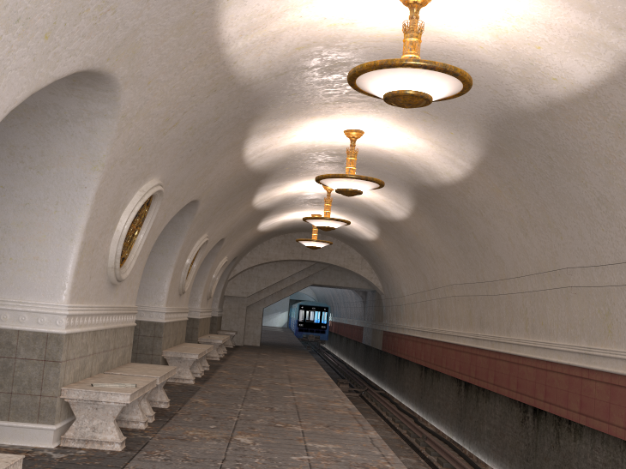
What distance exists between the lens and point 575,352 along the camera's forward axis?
9.49 meters

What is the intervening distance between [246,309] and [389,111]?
708 inches

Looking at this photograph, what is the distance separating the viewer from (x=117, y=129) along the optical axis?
6092mm

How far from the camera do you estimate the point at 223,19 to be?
5.85m

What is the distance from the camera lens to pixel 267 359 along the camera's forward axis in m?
20.3

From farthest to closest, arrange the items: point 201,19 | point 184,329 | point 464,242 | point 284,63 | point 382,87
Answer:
1. point 184,329
2. point 464,242
3. point 284,63
4. point 382,87
5. point 201,19

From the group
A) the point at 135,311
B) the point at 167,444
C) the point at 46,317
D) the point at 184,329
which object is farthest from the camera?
the point at 184,329

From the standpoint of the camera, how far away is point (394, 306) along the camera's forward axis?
23.6 metres

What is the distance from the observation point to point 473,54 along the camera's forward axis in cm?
734

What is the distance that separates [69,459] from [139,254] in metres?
3.14

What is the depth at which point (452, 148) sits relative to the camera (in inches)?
411

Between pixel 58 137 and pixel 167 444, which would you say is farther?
pixel 167 444

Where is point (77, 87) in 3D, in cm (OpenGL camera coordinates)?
(-172, 108, -555)

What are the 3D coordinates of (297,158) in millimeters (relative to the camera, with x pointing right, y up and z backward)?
(-267, 1270, -12692)

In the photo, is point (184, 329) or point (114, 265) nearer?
point (114, 265)

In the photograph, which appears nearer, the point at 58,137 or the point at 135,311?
the point at 58,137

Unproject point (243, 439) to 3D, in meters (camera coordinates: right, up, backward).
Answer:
(-0.71, -2.08, -7.68)

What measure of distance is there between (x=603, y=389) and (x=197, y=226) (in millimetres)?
6931

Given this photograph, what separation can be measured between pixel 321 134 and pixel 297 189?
504 cm

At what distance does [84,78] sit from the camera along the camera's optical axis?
17.7ft

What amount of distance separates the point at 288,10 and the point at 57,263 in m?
2.92

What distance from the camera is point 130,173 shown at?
721cm

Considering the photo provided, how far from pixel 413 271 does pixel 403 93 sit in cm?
1342
